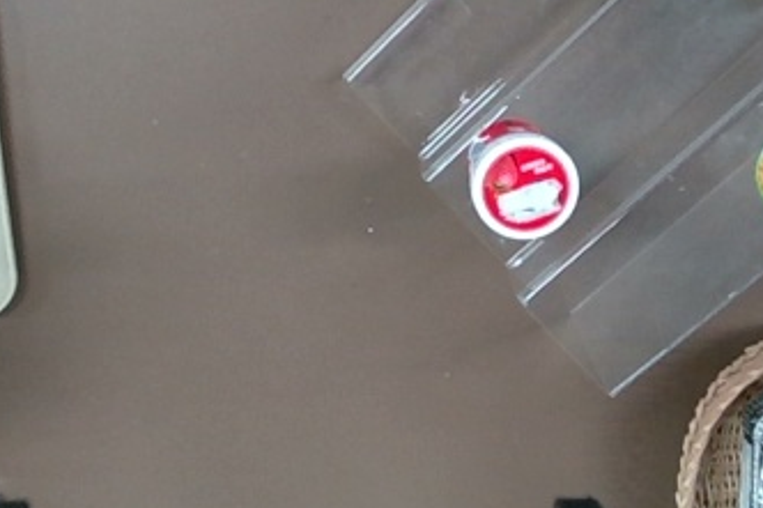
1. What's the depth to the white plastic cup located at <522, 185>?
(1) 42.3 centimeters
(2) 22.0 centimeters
1
